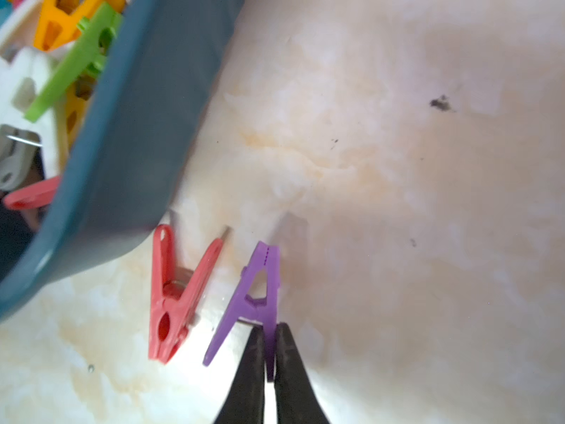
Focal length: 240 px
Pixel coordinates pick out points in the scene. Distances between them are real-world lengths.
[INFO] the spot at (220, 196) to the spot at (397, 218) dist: 8 cm
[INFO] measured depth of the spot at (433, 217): 11 cm
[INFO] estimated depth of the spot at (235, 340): 11 cm
